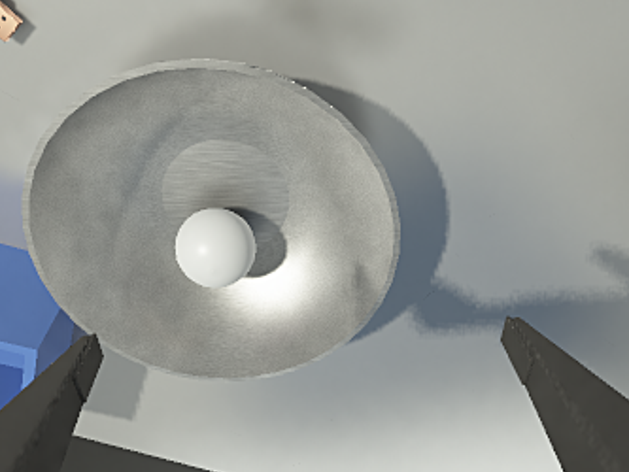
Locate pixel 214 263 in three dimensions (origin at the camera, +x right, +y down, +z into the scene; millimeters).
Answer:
(-50, 14, 267)

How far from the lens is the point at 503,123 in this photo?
11.24 inches

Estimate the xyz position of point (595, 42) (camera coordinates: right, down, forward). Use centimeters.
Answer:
(13.3, -9.0, 26.7)

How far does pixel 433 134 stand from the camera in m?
0.287

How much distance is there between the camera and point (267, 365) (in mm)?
298

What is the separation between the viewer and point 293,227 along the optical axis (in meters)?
0.307

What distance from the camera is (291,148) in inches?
11.06

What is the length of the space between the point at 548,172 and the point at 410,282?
0.325ft

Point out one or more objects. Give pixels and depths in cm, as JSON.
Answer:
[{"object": "bowl", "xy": [186, 163], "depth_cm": 28.5}, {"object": "ball", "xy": [216, 248], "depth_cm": 26.6}]

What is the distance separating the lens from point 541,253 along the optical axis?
1.079 feet

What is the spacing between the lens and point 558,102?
28.1 cm

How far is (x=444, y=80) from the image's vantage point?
273 millimetres
